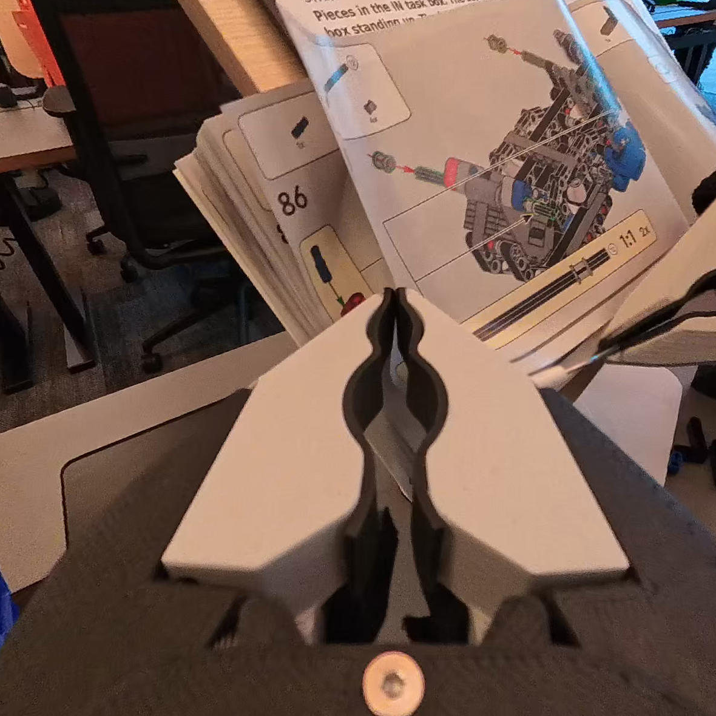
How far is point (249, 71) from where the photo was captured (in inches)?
6.04

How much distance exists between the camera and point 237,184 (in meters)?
0.14

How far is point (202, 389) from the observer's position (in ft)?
1.46

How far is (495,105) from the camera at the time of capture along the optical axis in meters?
0.17

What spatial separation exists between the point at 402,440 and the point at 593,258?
0.10 meters

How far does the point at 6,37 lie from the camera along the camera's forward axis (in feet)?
4.75

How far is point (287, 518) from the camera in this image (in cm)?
7.2

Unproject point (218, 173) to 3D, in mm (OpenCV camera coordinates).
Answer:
(-38, -52, 139)

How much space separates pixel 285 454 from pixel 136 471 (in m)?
0.34

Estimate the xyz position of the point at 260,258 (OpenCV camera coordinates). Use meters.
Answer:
(-0.029, -0.030, 0.148)

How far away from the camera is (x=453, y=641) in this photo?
26.4 cm

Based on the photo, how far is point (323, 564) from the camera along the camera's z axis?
0.229 feet

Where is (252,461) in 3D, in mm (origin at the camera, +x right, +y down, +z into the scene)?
(-17, 17, 81)

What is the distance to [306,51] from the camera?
14.8 centimetres

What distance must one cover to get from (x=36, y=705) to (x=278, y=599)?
0.03 metres

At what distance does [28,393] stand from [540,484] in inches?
73.00

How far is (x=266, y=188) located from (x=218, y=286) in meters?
1.68
